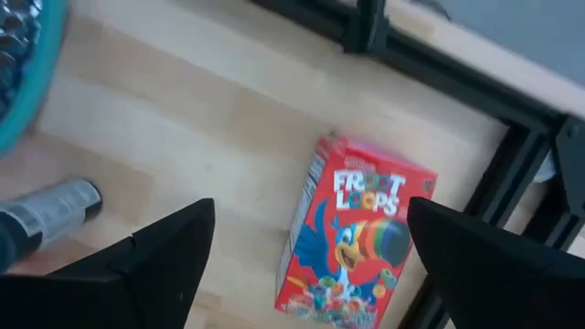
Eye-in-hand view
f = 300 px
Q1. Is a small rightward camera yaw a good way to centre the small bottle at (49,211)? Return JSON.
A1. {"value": "no"}

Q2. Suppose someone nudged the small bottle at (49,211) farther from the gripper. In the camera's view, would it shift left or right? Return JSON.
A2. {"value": "left"}

